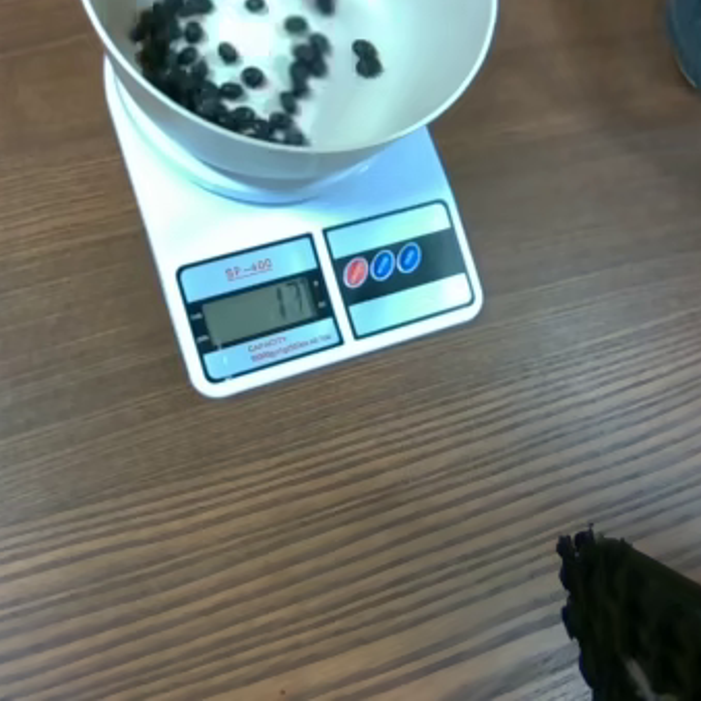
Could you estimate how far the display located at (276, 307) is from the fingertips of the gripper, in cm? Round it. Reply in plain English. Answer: Looks like 22 cm.
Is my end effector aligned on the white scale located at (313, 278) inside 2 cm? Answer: nope
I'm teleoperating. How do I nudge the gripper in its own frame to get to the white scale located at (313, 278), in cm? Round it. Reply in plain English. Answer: Move the gripper 2 cm right, 5 cm down and 23 cm forward.
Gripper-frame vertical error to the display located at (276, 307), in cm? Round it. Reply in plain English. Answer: The up/down move of the end effector in its own frame that lines it up with the display located at (276, 307) is 6 cm down.
